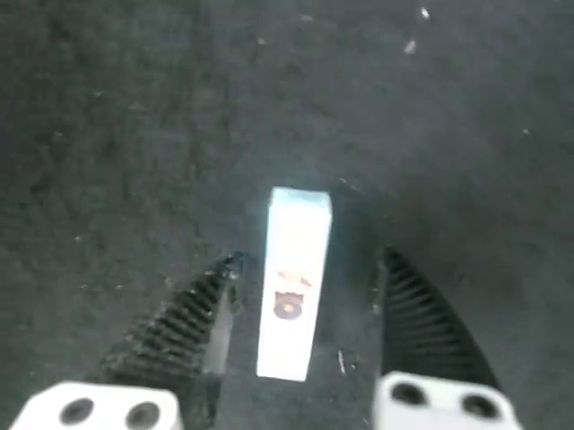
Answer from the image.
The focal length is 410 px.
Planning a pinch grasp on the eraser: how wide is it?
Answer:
17 mm.
